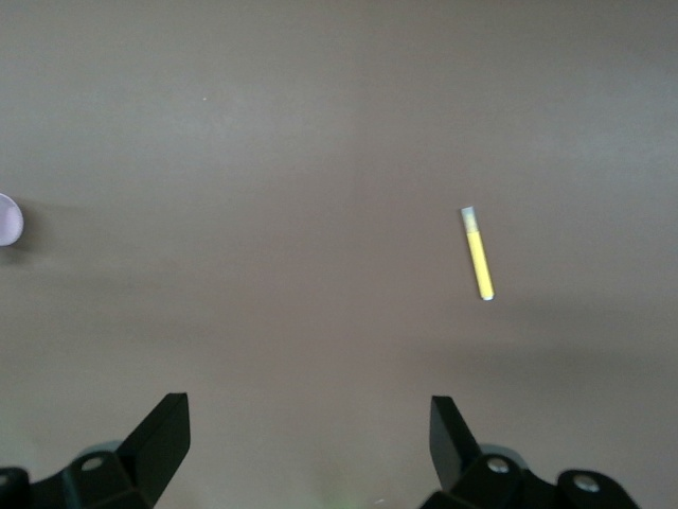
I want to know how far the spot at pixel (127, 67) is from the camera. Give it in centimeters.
~57.2cm.
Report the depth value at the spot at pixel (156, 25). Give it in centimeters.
~55.8cm.
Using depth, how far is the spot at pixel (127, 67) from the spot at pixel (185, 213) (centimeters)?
~21.8cm.
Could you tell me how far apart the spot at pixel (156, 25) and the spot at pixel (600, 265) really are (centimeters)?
~69.0cm.
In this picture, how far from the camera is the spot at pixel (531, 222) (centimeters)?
~55.3cm.
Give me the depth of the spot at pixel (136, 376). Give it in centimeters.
~65.3cm.
